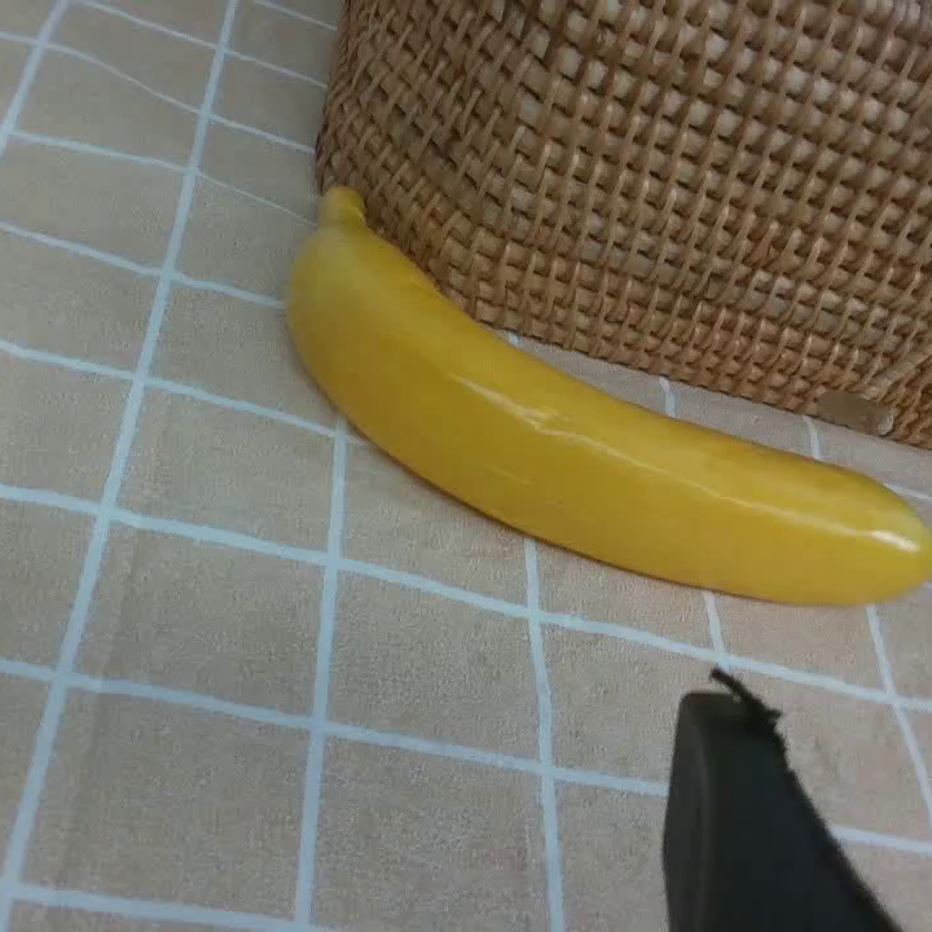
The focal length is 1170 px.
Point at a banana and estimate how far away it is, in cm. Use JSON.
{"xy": [593, 453], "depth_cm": 25.6}
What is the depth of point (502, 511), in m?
0.267
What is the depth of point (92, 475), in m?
0.254
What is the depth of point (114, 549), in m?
0.243
